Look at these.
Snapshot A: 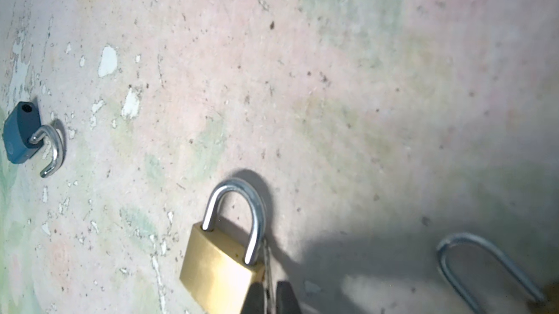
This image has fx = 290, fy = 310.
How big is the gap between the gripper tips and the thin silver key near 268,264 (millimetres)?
16 millimetres
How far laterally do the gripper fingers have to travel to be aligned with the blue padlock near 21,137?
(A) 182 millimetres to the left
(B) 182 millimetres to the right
A
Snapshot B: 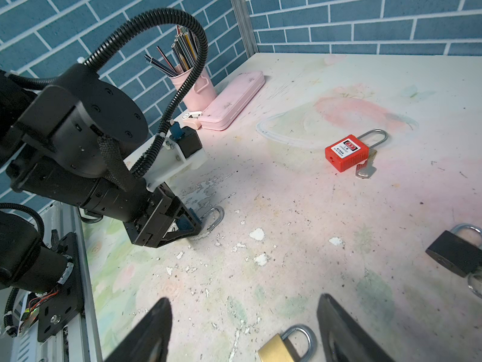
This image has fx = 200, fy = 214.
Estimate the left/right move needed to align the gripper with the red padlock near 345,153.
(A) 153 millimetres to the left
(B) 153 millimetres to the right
B
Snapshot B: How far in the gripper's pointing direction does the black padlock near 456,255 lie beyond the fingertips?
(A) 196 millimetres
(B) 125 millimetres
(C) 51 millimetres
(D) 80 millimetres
D
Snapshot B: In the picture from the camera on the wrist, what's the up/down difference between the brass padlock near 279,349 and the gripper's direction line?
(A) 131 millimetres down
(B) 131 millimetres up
A
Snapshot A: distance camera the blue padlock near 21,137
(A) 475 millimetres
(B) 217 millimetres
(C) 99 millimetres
B
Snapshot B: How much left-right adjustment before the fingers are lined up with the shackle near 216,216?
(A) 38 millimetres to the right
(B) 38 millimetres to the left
B
